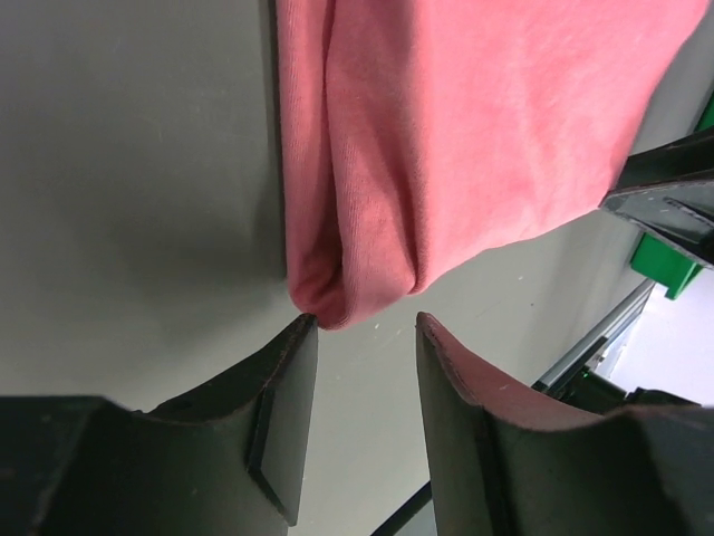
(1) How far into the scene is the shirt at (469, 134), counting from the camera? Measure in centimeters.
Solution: I'd say 16.4 cm.
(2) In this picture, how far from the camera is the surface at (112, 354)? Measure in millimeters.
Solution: 123 mm, roughly.
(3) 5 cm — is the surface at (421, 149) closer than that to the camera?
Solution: no
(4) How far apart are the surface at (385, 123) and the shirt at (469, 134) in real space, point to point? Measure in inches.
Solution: It's about 1.9 in.
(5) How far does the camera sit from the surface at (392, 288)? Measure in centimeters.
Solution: Around 15.5 cm.
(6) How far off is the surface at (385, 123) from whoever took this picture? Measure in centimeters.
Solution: Close to 12.9 cm.
